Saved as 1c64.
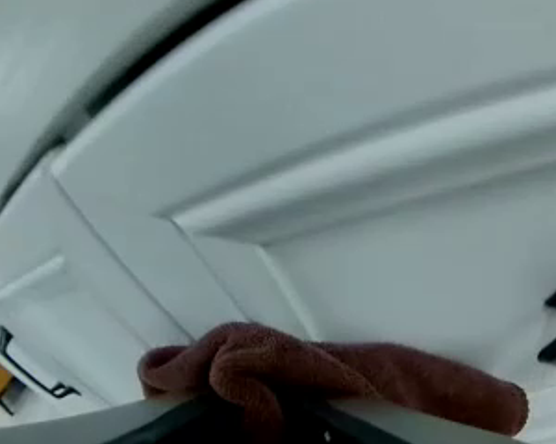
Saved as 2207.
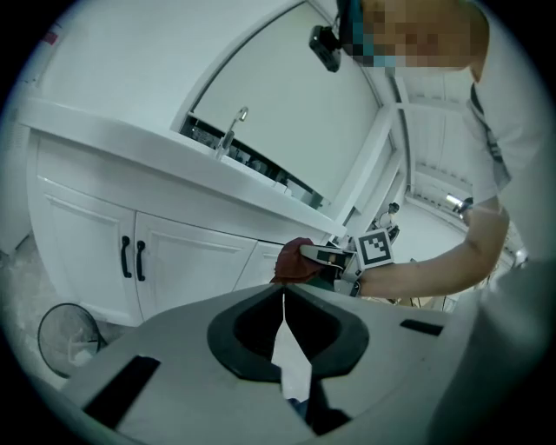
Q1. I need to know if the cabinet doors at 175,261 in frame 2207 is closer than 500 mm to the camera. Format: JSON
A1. {"estimate": true}

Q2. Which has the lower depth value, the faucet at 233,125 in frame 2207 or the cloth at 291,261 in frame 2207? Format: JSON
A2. {"estimate": "cloth"}

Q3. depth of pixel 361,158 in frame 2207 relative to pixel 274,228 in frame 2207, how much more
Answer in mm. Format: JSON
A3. {"estimate_mm": 888}

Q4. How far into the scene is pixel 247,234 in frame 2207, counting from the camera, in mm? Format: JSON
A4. {"estimate_mm": 337}

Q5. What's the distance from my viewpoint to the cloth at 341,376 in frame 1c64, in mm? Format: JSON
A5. {"estimate_mm": 94}

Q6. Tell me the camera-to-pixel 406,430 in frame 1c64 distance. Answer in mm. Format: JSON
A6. {"estimate_mm": 64}

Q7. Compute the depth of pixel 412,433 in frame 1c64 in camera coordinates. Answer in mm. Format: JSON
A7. {"estimate_mm": 62}

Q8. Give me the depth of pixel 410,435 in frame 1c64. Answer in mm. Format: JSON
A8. {"estimate_mm": 61}

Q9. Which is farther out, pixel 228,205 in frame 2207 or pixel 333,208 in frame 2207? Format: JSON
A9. {"estimate": "pixel 333,208 in frame 2207"}

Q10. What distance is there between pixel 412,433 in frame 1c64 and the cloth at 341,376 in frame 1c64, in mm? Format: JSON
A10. {"estimate_mm": 35}

